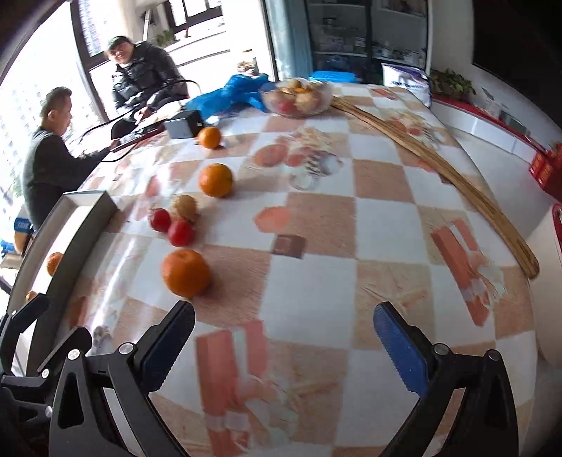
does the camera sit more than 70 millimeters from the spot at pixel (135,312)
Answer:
Yes.
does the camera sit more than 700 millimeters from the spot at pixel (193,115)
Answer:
No.
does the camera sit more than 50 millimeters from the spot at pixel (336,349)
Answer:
Yes.
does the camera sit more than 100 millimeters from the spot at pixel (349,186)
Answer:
Yes.
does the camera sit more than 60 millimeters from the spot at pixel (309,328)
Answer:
Yes.
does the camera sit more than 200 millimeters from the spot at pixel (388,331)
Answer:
No.
